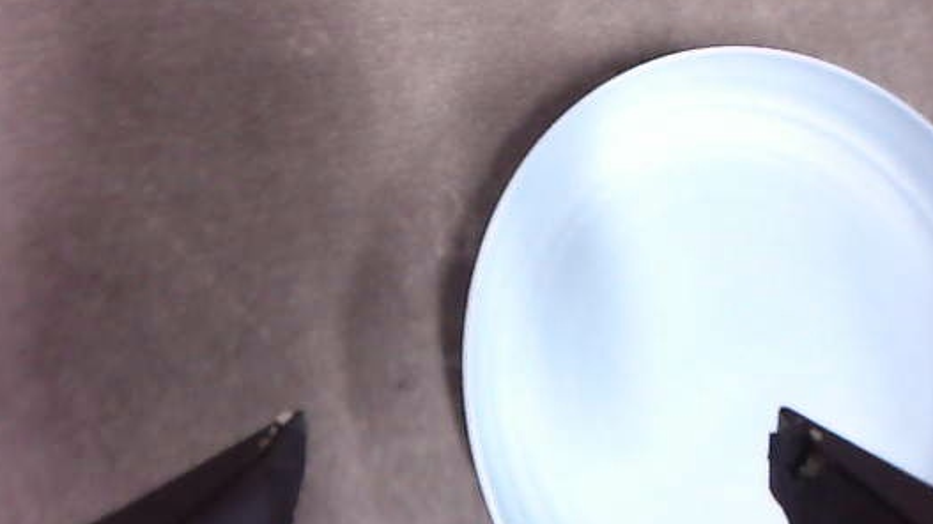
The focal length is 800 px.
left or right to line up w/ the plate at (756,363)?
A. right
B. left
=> A
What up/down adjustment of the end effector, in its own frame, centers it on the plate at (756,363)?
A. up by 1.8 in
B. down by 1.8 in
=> B
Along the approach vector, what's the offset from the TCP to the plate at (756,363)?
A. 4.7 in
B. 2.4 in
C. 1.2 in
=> A
